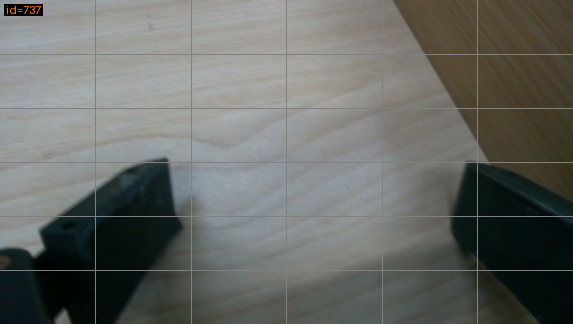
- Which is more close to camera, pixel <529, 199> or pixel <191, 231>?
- pixel <529, 199>
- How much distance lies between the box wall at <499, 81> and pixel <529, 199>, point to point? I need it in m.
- around 0.06 m
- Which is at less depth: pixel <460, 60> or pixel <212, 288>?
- pixel <212, 288>
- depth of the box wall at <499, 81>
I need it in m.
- around 0.11 m
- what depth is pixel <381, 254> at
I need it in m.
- around 0.10 m
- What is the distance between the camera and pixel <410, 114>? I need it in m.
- around 0.13 m
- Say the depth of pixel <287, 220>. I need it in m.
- around 0.11 m
